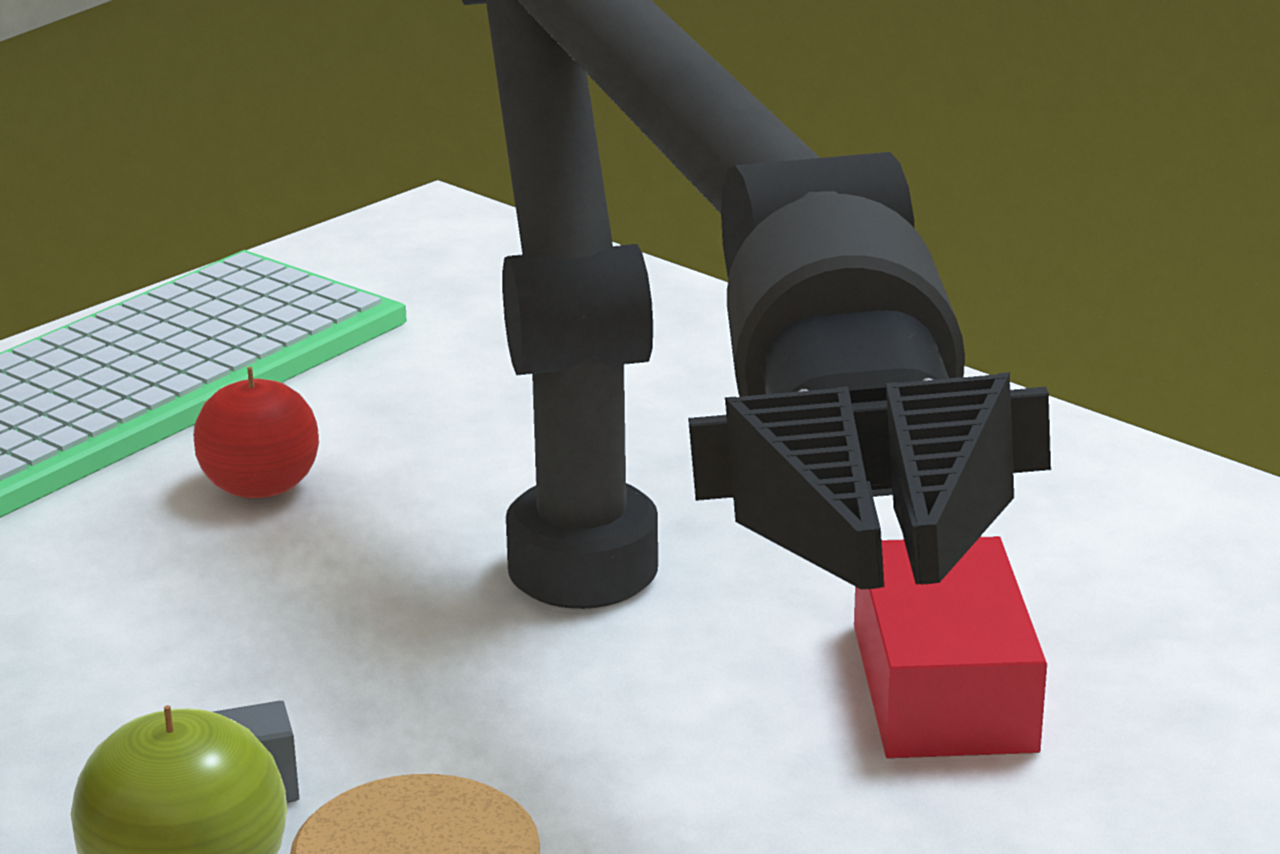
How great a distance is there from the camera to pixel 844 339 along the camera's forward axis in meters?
0.685

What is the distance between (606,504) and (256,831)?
26.4 centimetres

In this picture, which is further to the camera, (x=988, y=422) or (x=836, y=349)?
(x=836, y=349)

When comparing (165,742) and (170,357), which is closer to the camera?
(165,742)

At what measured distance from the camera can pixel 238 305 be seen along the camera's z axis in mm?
1327

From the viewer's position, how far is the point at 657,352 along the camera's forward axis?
1305 millimetres

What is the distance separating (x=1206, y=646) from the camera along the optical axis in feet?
3.388

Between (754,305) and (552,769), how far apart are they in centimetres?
30.7

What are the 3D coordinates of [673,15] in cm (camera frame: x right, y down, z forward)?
(6.2, -75.7, 439.9)

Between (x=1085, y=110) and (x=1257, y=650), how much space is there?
298.3cm

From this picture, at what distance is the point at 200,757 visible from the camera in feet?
2.781

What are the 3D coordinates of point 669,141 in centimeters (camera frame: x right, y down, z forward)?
(1.1, -10.8, 90.7)

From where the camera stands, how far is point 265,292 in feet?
4.401

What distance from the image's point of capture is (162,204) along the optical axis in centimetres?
358.4

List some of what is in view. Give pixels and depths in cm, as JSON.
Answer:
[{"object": "box", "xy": [952, 657], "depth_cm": 94.6}]

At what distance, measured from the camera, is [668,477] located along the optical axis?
117.6 cm

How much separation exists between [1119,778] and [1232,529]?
218 mm

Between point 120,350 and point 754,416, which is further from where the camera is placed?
point 120,350
